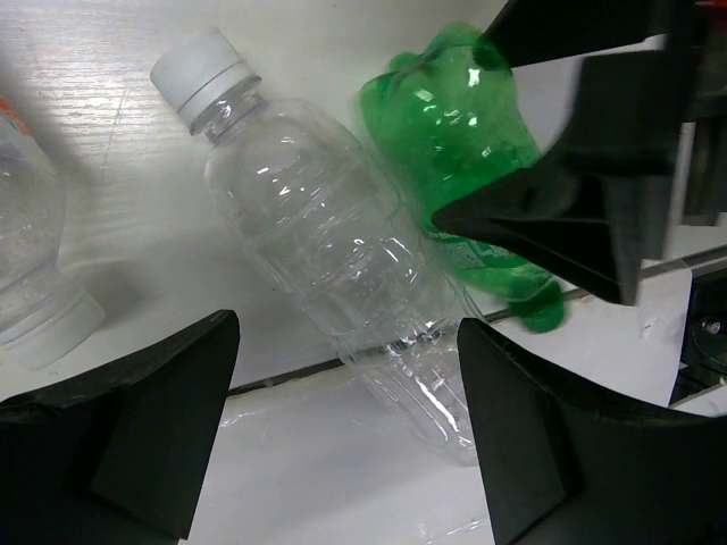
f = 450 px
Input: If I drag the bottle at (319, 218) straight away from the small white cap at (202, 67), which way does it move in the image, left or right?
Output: Right.
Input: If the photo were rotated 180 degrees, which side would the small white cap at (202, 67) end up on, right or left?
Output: Right.
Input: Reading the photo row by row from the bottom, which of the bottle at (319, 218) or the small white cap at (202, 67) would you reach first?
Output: The bottle.
